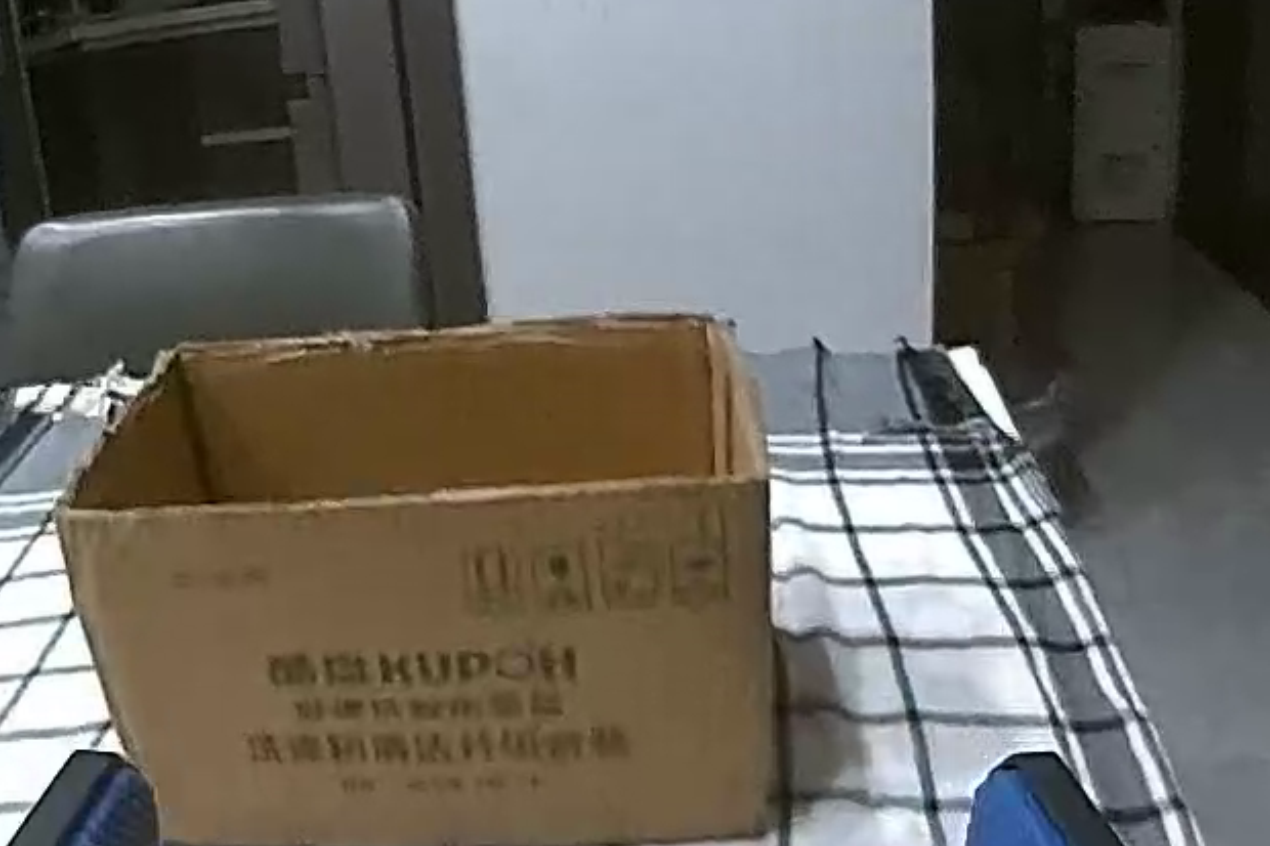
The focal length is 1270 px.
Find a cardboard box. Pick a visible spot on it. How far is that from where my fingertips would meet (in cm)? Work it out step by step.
Where the fingertips would meet: pixel (574, 765), depth ≈ 12.9 cm
Cardboard box: pixel (447, 580), depth ≈ 39.3 cm
Forward = object depth - fingertip depth = 39.3 - 12.9 = 26.4 cm
Right of the fingertips ≈ -3.7 cm
Down from the fingertips ≈ 1.5 cm
Total distance = √(forward² + right² + down²) = √(26.4² + (-3.7)² + 1.5²) = 26.7 cm
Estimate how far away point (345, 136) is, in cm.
179.5
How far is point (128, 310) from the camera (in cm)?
96.2
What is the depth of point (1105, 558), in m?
1.876
